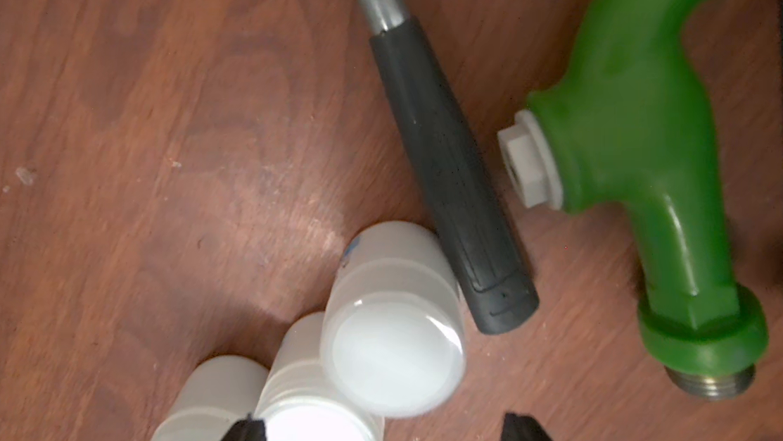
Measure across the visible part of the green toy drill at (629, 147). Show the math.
Actual size ≈ 4.6 cm
Opposite edges: (501, 153), (716, 143)
Size in pixels = sqrt((716 - 501)^2 + (153 - 143)^2) = 215 px
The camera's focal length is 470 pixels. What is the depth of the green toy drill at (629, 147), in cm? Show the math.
Distance = focal length * actual size / size in pixels = 470 * 4.6 / 215 = 10.1 cm
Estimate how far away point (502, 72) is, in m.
0.120
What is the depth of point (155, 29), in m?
0.119
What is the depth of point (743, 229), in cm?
13.0
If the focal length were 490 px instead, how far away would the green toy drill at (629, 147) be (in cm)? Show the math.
Distance = focal length * actual size / size in pixels = 490 * 4.6 / 215 = 10.5 cm
